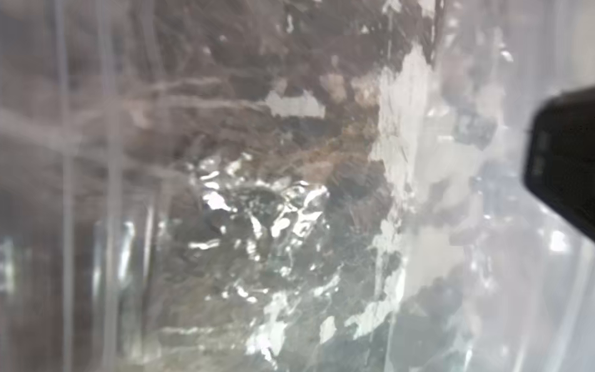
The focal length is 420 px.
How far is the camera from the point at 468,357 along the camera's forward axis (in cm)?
20.3

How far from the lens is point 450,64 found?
6.43 inches

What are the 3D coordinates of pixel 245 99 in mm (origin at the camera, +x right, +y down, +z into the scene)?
(-13, -23, 126)

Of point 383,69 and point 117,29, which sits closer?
point 117,29

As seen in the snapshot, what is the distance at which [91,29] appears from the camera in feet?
0.349

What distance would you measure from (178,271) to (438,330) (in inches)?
4.86

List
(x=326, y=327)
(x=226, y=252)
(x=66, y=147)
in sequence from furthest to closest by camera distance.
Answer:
1. (x=326, y=327)
2. (x=226, y=252)
3. (x=66, y=147)

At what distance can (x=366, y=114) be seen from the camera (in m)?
0.147

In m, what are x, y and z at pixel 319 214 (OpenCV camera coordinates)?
(0.008, 0.009, 0.144)

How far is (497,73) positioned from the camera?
0.178 meters

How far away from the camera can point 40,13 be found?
0.335 feet

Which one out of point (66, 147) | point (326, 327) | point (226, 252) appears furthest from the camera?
point (326, 327)

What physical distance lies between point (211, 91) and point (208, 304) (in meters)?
0.057

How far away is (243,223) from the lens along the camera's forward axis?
0.131 m

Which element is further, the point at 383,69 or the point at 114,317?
the point at 383,69

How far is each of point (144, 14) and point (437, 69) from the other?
103 mm

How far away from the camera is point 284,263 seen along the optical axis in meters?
0.140

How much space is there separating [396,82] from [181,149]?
78 mm

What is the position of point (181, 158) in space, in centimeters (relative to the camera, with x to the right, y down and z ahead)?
(-3.0, -0.6, 12.0)

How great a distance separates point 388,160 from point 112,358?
0.104 meters

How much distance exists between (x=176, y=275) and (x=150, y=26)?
6.1cm

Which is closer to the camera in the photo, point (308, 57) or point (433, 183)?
point (308, 57)

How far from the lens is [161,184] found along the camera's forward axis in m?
0.119
